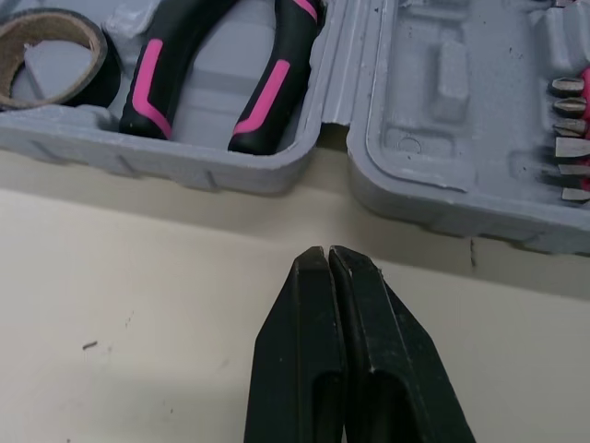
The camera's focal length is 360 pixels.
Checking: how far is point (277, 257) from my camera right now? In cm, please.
Approx. 10.4 cm
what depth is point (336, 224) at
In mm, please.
Approx. 107 mm
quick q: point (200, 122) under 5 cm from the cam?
No
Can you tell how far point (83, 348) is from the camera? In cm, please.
Approx. 9.5 cm
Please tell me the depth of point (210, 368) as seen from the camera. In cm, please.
Approx. 9.4 cm
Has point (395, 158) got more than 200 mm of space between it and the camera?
No
